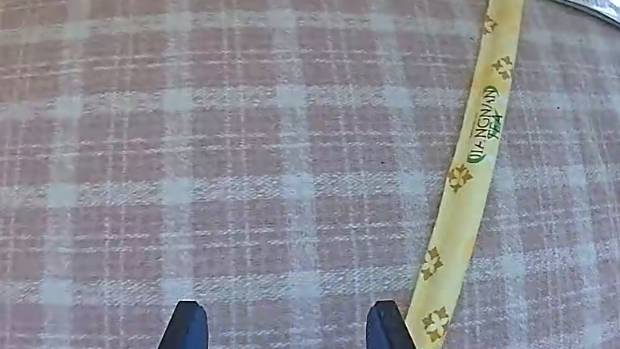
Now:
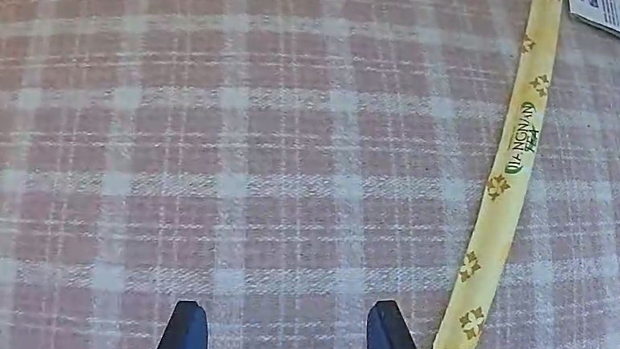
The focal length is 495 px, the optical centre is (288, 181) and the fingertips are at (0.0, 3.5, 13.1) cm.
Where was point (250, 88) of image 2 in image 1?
[193, 89]
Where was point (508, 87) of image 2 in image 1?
[468, 71]
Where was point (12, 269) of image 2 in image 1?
out of view
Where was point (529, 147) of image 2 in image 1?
[493, 134]
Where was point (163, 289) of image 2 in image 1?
[112, 301]
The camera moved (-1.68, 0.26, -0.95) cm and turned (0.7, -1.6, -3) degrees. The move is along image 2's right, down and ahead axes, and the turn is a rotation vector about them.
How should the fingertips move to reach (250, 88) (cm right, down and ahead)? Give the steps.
In image 1: (193, 89)
Lens distortion: small
Corrected for the turn = (193, 89) rotated by (-0.7, 1.6, 3) degrees = (212, 91)
Disparity in x = 212 - 250 = -38 px
Pixels from centre = 212 - 288 = -76 px
Depth = (focal length × move right - pixels from centre × move ahead) / disparity = (495 × (-1.68) - (-76) × (-0.95)) / (-38) = (-831.6 - 72.2) / (-38) = -903.8 / (-38) = 23.8 cm
Right of the camera = (x - centre x) × depth / focal length = (250 - 288) × 23.8 / 495 = -1.8 cm
Down from the camera = (y - centre y) × depth / focal length = (88 - 181) × 23.8 / 495 = -4.5 cm
Offset = (right, down, depth) - fingertips = (-1.8, -4.5, 23.8) - (0.0, 3.5, 13.1) = (-1.8, -8.0, 10.7) cm
Would the fingertips close on that exact spot? no
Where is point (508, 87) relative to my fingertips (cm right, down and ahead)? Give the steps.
In image 1: (468, 71)
Lens distortion: too large to triangulate
Depth ≈ 24.9 cm
Right of the camera ≈ 12.0 cm
Down from the camera ≈ -5.2 cm
Offset = (right, down, depth) - fingertips = (12.0, -5.2, 24.9) - (0.0, 3.5, 13.1) = (12.0, -8.7, 11.8) cm
Would the fingertips close on that exact spot? no
